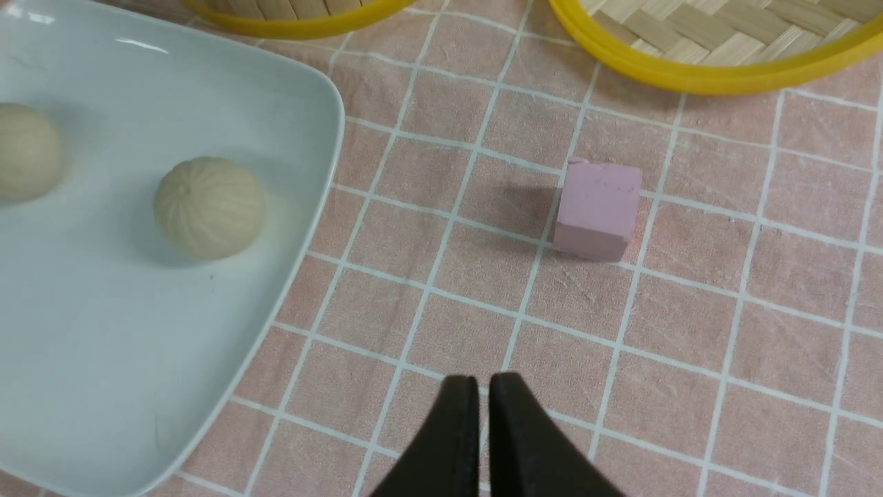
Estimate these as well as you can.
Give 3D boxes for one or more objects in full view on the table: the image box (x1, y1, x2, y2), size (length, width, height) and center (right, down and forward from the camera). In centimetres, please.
- pink cube: [553, 158, 642, 262], [3.8, 3.4, 3.4], [7.3, -1.6, 29.8] cm

